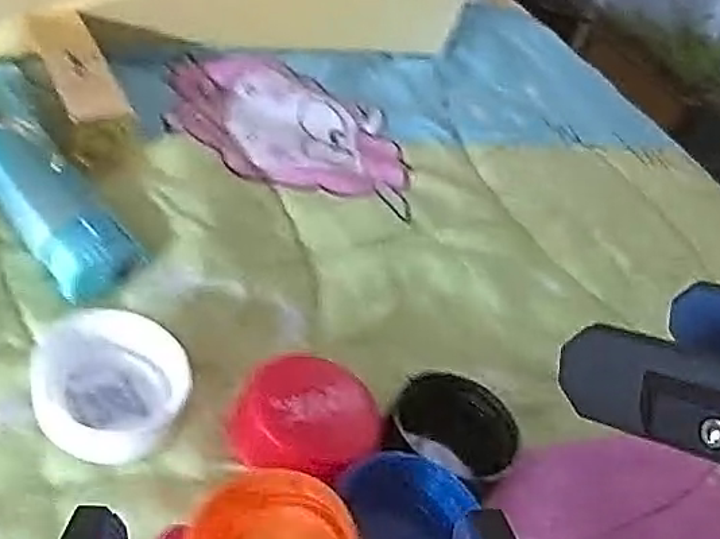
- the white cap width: 1.2 inches
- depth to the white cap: 6.6 inches
